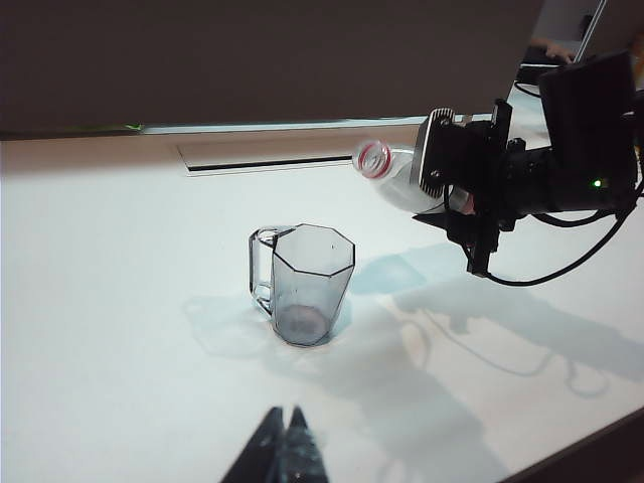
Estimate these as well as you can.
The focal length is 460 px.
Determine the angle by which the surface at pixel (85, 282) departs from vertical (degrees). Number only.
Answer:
90
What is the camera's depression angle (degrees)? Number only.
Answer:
35
